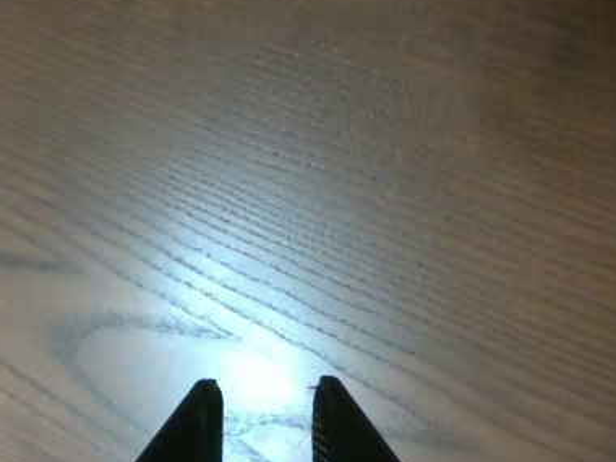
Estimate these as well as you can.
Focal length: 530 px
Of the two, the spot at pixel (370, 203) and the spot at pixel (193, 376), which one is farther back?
the spot at pixel (193, 376)
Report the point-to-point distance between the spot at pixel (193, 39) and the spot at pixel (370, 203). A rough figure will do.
~10 centimeters
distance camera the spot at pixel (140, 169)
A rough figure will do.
~23 centimeters
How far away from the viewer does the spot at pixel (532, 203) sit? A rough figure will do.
~20 centimeters
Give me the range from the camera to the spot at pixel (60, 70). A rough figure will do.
~22 centimeters
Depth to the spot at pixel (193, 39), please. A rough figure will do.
~21 centimeters
